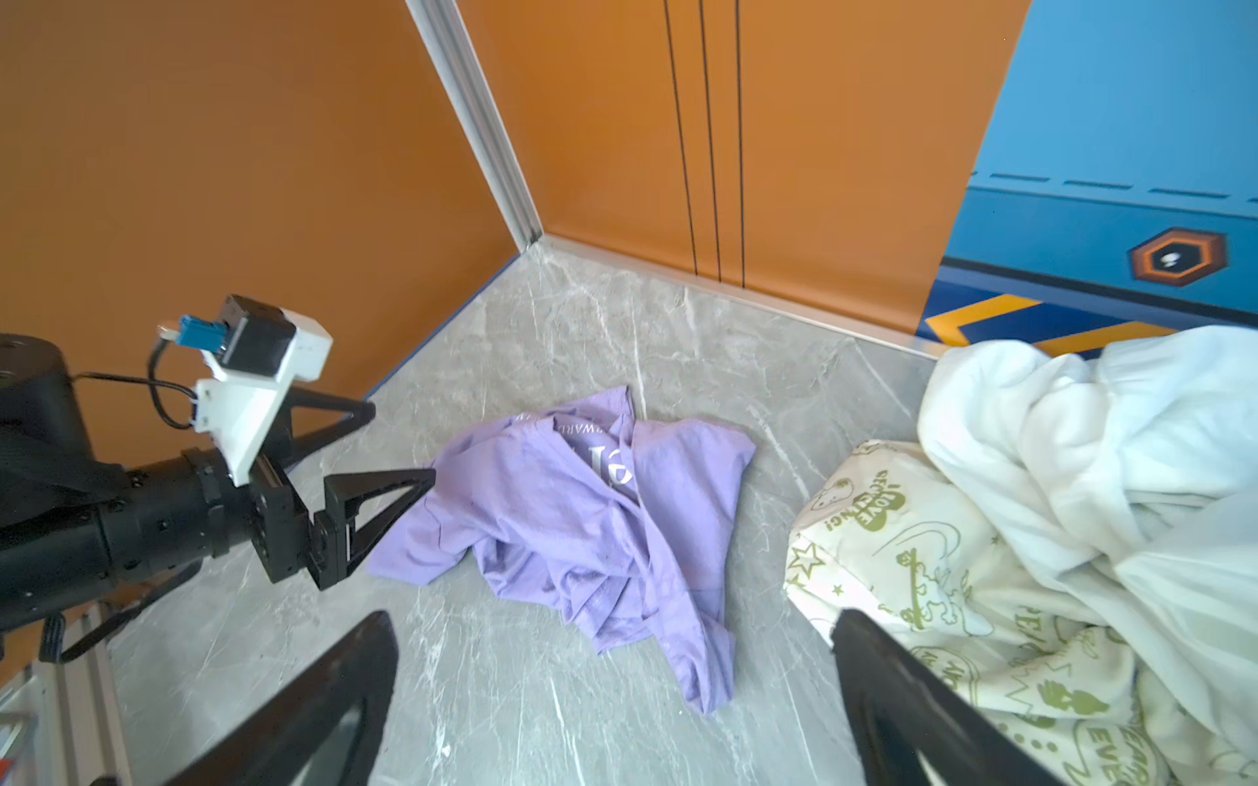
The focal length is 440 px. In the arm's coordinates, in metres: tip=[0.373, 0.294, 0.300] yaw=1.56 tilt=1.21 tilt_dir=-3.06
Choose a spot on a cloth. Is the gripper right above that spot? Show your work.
Cloth: pixel (587, 500)
Spot straight below the gripper: (716, 750)
Offset right in the image: about -0.082 m
Offset up in the image: about 0.160 m
Image right, in the arm's axes = (cos(yaw), sin(yaw)) = (cos(1.56), sin(1.56)) = (0.011, 1.000)
Image up, in the arm's axes = (-sin(yaw), cos(yaw)) = (-1.000, 0.011)
Move = offset right * image right + offset up * image up = -0.082 * (0.011, 1.000) + 0.160 * (-1.000, 0.011) = (-0.161, -0.080) m
Target = tip + move = (0.373, 0.294) + (-0.161, -0.080) = (0.212, 0.214) m
Length of the move = sqrt((-0.161)^2 + (-0.080)^2) = 0.180 m
Lined up (within 0.02 m)? 0.180 >= 0.02, so no
